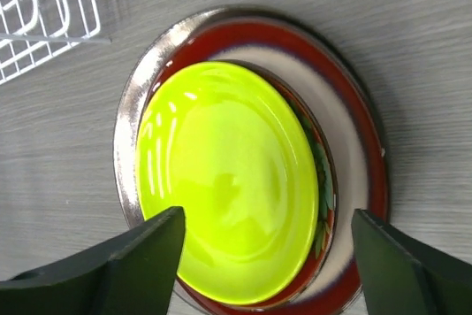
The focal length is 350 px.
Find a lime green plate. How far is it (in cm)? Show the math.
Pixel: (223, 152)
Opposite edges: (168, 79), (288, 283)
Size in the image = √((288 - 168)² + (283 - 79)²) = 237 px
True size ≈ 14.3 cm
Depth = focal length × true size / size in the image = 350 × 14.3 / 237 = 21.1 cm
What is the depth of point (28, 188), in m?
0.41
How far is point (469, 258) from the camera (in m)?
0.20
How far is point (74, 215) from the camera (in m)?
0.38
